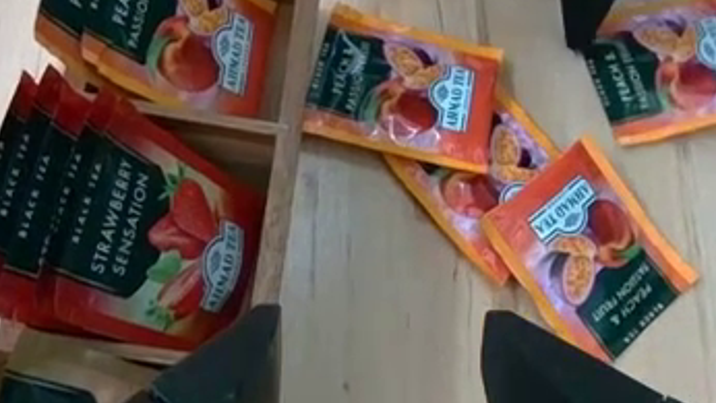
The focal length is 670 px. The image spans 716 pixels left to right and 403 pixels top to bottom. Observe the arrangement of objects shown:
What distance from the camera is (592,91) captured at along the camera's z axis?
304 mm

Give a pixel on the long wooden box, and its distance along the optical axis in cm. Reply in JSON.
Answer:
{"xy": [292, 56], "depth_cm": 23.9}

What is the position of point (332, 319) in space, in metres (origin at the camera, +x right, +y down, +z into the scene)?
(-0.010, 0.045, 0.252)

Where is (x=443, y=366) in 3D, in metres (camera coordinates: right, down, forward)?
(0.032, 0.063, 0.253)

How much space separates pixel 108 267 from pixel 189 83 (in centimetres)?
7.9

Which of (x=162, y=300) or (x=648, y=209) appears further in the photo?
(x=648, y=209)

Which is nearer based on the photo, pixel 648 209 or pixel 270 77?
pixel 270 77

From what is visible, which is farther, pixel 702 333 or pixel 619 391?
pixel 702 333

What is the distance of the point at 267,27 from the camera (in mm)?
266

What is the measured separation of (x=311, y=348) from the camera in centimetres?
24.7

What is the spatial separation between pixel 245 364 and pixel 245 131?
14.8 cm

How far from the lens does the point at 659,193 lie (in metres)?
0.293

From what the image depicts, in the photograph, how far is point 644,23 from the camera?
31.7 centimetres

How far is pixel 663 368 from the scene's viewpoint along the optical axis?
267 mm

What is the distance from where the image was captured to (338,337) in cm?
25.0

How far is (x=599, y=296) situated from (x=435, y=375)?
73mm

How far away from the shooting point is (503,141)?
28.2 centimetres

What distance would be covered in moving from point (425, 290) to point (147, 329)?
110 millimetres
